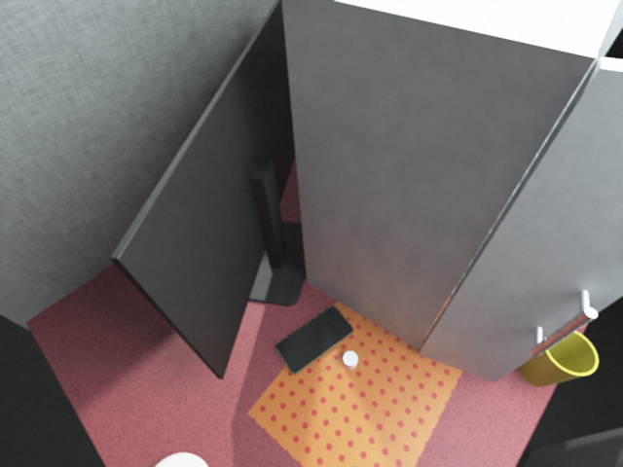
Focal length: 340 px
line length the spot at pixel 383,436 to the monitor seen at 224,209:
44.9 cm
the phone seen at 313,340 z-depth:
66.4 cm
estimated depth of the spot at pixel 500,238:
35.3 cm
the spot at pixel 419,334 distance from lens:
61.0 cm
